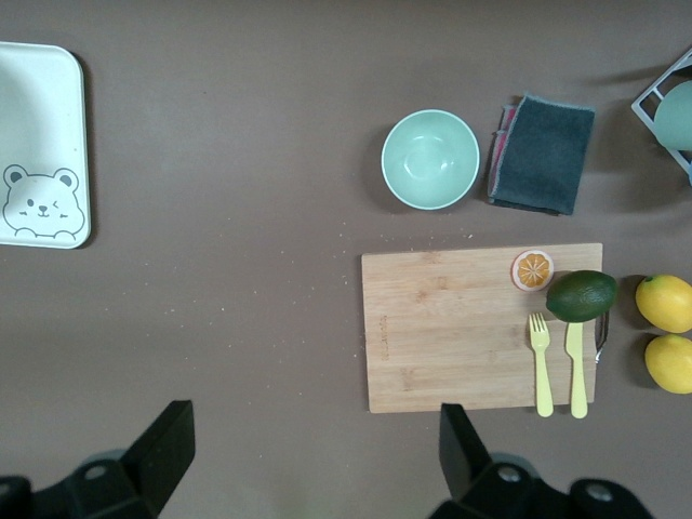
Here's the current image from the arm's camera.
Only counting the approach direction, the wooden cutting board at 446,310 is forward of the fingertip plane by 41.5 cm.
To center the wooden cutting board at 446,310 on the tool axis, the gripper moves 15.0 cm to the right and 5.8 cm down.
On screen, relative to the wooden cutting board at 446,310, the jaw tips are lower.
